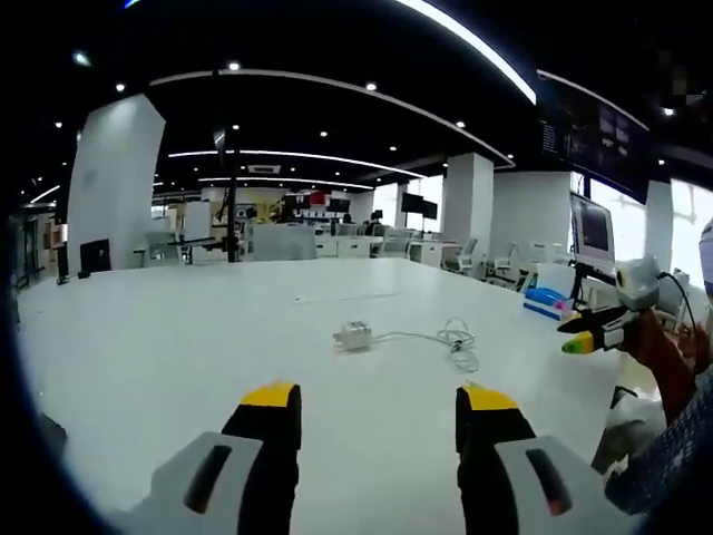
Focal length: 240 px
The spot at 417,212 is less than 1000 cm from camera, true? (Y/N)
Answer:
Y
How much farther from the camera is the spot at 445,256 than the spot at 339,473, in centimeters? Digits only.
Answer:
362.6
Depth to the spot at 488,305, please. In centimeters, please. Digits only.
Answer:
59.0
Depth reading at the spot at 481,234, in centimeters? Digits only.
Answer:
432.4
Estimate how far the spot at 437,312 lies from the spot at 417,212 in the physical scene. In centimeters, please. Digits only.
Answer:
425.7
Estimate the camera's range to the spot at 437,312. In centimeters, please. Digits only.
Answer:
53.1
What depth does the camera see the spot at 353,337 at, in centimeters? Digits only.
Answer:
34.7
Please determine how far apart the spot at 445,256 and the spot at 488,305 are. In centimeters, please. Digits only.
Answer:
332.3
